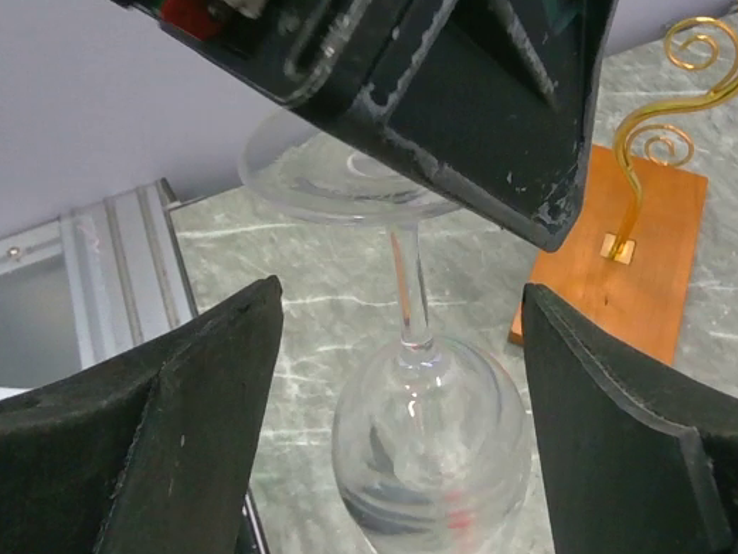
From the fingertips, how far forward (along the gripper axis) is the orange wooden board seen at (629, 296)? No need to be exact. ~18 centimetres.
How far sideways must you move the gripper to be aligned with the orange wooden board? No need to be exact. 17 centimetres right.
